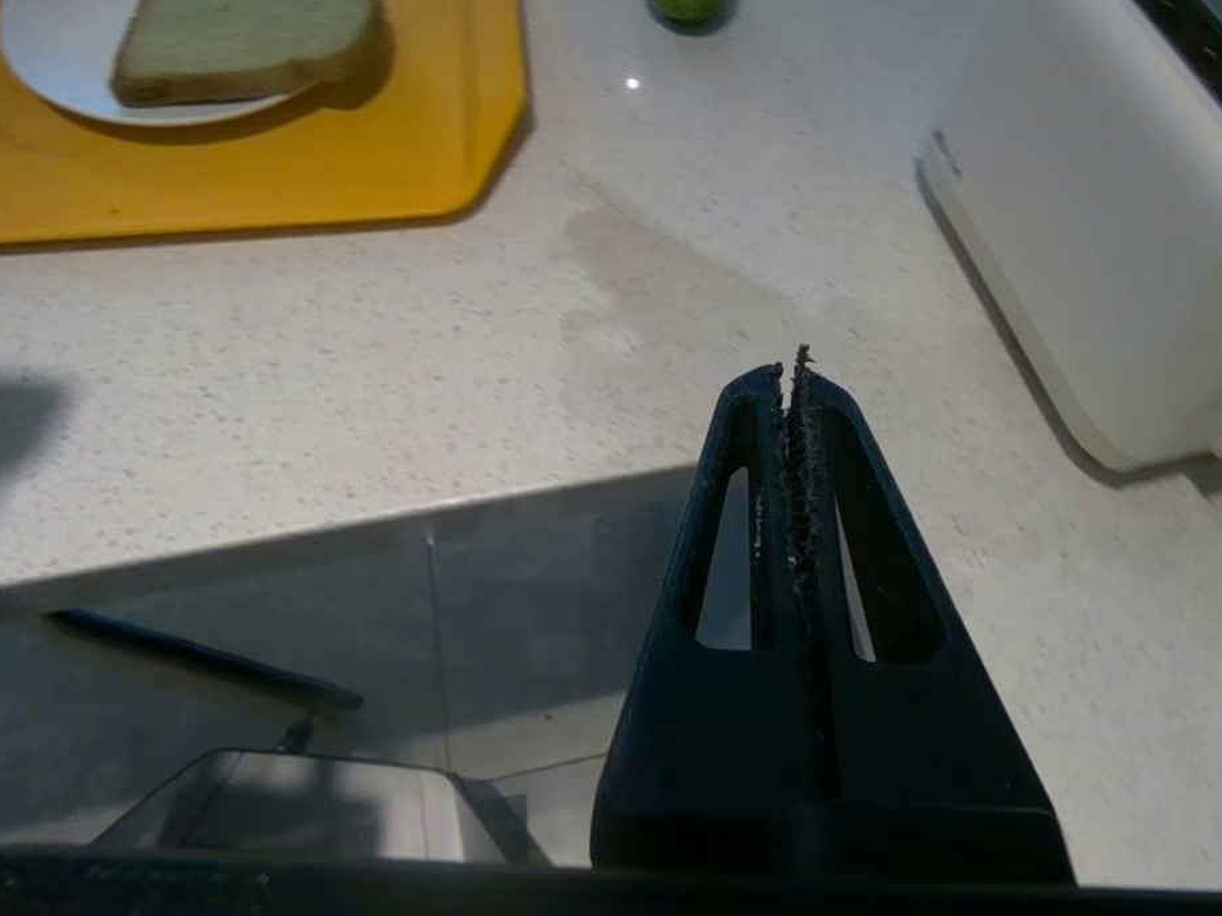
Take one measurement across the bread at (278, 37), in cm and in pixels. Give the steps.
Actual span ≈ 13.6 cm
Opposite edges: (125, 37), (374, 37)
Span in pixels = 374 - 125 = 249 px
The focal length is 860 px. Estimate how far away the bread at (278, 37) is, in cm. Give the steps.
Distance from the camera = focal length · actual span / span in pixels = 860 · 13.6 / 249 = 47.0 cm
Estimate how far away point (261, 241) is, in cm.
44.5
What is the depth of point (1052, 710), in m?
0.367
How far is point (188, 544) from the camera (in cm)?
36.7
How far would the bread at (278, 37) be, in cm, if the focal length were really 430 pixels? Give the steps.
Distance from the camera = focal length · actual span / span in pixels = 430 · 13.6 / 249 = 23.5 cm
